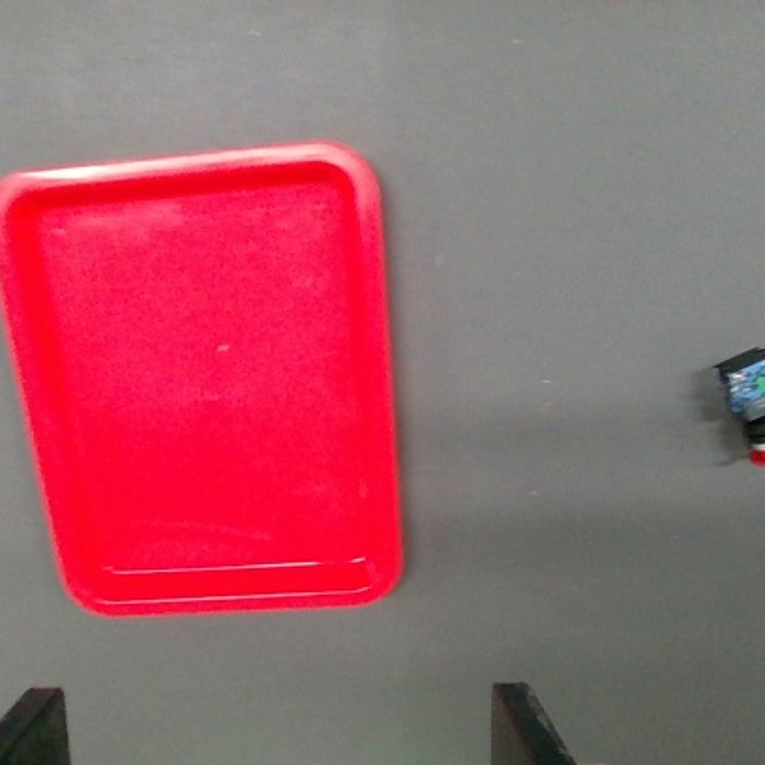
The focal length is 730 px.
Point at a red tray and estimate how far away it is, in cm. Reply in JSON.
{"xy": [201, 374], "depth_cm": 53.8}
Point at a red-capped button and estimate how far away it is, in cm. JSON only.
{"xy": [758, 404], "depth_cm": 49.7}
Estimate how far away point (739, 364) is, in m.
0.500
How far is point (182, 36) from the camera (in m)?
0.470
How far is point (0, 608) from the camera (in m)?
0.614
